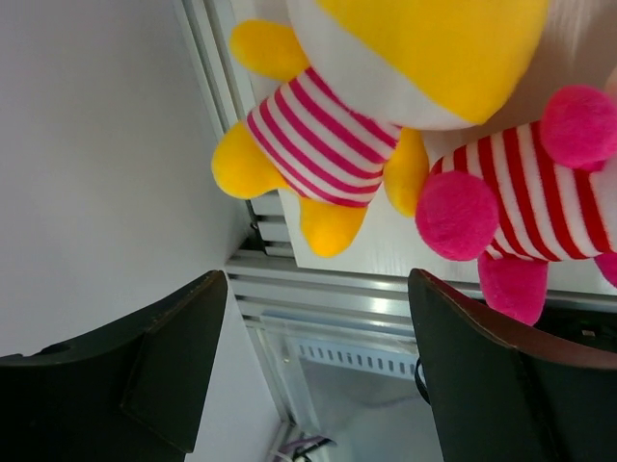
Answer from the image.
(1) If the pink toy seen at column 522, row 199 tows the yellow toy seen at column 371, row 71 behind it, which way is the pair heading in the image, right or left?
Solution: right
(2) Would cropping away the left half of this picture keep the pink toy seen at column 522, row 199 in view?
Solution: yes
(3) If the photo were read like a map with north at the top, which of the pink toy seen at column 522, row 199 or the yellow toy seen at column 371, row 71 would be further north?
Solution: the yellow toy
